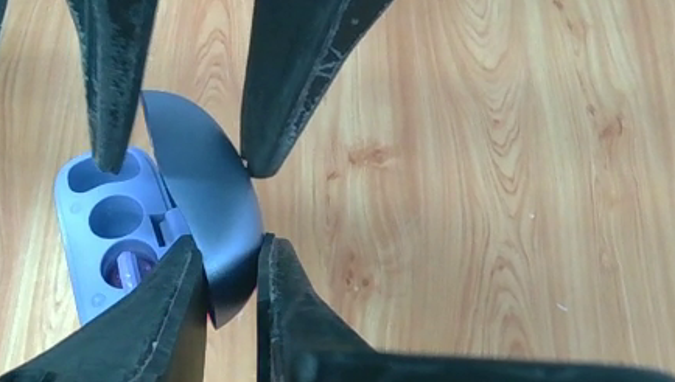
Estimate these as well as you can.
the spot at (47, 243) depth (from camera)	17 inches.
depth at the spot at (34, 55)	19 inches.
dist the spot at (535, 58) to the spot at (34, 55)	15 inches.
